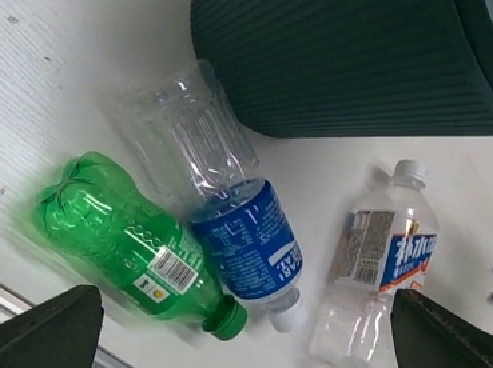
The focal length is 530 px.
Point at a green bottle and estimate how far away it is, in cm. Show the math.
Position in the image: (95, 215)
Opposite edges: (116, 287), (177, 222)
Size in the image = sqrt((177 - 116)**2 + (287 - 222)**2) = 89 px
Actual size ~ 5.5 cm
Depth = focal length * actual size / size in the image = 530 * 5.5 / 89 = 32.8 cm
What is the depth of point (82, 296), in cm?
13.8
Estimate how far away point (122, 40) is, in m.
0.355
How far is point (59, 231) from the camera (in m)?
0.301
